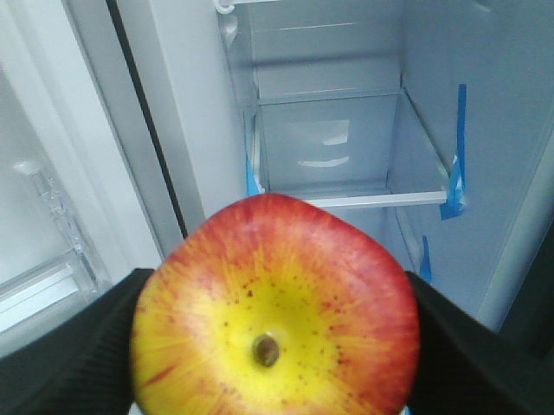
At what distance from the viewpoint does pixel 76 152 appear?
0.260 m

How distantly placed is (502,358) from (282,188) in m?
0.948

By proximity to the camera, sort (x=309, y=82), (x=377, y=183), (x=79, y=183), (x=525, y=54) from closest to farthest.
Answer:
(x=79, y=183), (x=525, y=54), (x=309, y=82), (x=377, y=183)

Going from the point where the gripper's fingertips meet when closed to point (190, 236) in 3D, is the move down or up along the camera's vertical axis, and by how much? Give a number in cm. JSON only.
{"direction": "up", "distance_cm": 2.0}

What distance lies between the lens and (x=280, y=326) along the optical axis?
9.0cm

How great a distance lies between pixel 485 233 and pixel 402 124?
14.48 inches

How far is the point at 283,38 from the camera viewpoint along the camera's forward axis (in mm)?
829

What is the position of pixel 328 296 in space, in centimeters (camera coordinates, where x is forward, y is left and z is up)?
(9.0, -1.1, -2.2)

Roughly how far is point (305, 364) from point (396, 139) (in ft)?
2.812

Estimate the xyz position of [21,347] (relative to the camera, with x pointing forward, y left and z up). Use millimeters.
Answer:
(288, 172, -103)

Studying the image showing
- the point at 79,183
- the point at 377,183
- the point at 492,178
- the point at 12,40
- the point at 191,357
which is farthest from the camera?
the point at 377,183

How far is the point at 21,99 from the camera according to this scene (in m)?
0.224

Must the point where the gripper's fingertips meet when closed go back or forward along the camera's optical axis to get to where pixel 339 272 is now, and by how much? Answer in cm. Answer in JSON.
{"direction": "back", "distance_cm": 2.9}

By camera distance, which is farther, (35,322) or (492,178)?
(492,178)

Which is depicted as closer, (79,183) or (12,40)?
(12,40)

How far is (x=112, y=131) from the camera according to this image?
0.281 m

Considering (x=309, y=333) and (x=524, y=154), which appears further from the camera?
(x=524, y=154)

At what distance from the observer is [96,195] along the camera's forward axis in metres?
0.276

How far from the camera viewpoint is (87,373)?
7.5cm

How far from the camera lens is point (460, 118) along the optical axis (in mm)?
582

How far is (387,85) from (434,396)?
2.711 feet

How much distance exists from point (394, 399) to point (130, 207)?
0.243 meters

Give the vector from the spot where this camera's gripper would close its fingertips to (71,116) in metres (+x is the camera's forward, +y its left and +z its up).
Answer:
(0.132, 0.122, 0.076)

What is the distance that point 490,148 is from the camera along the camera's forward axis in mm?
509

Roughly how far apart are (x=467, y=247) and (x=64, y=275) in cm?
50.5

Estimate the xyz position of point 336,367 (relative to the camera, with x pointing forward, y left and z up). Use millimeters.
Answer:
(86, -12, -35)

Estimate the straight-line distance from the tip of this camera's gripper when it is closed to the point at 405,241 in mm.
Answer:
767
